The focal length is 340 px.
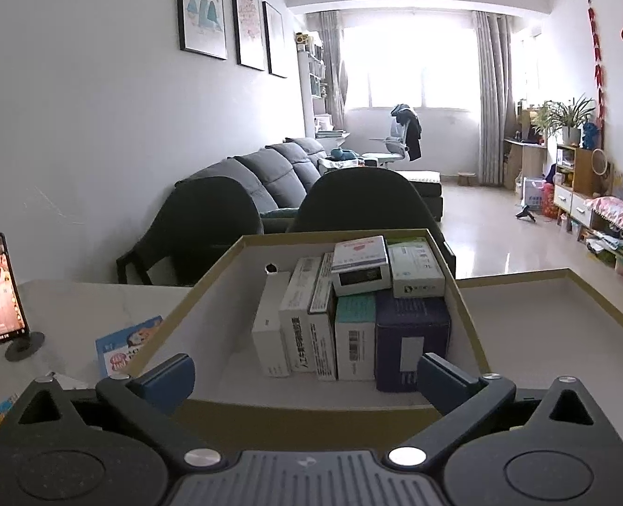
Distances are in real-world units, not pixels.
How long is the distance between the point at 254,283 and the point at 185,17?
1587mm

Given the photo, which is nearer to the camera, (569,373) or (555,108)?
(569,373)

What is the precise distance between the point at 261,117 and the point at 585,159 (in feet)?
9.238

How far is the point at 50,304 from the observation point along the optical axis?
561 mm

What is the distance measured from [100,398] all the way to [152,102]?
1470 mm

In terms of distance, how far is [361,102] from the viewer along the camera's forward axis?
4.391 meters

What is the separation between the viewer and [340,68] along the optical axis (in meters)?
4.161

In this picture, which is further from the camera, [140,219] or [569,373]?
[140,219]

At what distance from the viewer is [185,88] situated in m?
1.476

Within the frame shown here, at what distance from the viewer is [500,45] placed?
364.2cm

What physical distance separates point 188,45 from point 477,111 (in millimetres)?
4016

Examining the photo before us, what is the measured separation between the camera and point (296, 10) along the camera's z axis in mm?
3252

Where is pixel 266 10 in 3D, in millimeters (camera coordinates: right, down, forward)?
(-368, -2086, 2452)

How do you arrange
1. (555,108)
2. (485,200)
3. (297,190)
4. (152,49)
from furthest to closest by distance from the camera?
(485,200), (555,108), (297,190), (152,49)

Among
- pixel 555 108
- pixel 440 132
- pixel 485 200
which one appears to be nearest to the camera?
pixel 555 108

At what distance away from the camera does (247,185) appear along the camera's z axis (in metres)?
1.769

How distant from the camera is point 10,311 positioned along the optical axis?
37.6 cm

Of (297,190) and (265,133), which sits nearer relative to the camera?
(297,190)

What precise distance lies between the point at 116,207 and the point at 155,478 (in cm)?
124.2

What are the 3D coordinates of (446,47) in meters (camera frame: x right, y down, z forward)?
(1.808, -2.779, 3.860)

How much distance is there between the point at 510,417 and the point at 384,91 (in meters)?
4.847

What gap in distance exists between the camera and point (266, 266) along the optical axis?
1.528 ft

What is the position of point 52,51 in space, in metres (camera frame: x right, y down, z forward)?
(-0.757, -0.616, 0.689)
